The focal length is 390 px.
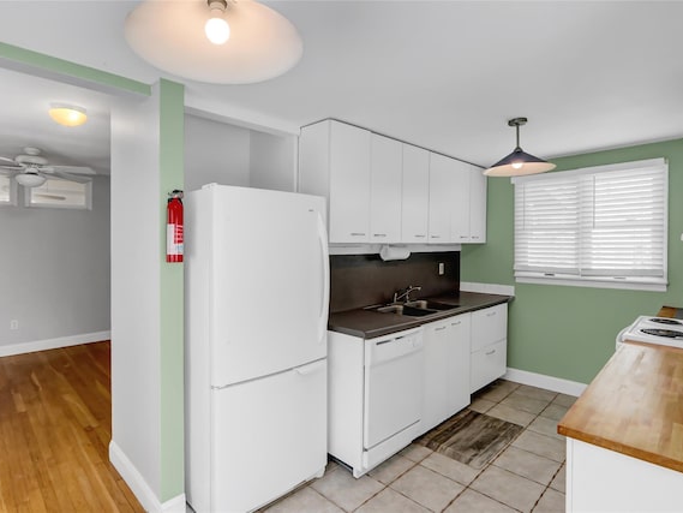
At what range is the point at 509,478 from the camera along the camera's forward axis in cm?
249

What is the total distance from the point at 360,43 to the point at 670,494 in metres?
1.85

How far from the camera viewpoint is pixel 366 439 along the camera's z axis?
2.43m

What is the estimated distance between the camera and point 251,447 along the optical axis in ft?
6.77

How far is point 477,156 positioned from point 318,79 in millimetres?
2323

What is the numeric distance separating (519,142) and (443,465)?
7.89 feet

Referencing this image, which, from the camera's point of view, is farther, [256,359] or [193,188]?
[193,188]

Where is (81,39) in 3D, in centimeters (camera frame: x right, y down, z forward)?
(-109, -91, 158)

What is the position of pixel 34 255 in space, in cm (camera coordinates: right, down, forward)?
(-413, -2, 507)

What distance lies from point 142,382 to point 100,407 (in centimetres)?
175

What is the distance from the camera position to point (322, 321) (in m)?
2.40

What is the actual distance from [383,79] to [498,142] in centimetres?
167

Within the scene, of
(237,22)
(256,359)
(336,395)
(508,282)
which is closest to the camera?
(237,22)

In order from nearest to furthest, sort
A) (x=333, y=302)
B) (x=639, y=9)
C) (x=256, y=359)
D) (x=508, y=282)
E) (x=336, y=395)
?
(x=639, y=9), (x=256, y=359), (x=336, y=395), (x=333, y=302), (x=508, y=282)

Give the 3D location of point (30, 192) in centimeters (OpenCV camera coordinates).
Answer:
(-409, -84, 496)

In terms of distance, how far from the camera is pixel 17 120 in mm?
2911

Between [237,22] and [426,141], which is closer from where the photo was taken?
[237,22]

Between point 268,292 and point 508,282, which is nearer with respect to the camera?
point 268,292

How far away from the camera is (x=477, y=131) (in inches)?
119

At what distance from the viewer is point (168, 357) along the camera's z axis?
204 cm

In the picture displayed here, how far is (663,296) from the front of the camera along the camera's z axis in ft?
11.0

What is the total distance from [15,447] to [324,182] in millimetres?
2960

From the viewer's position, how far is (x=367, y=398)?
2.42 meters
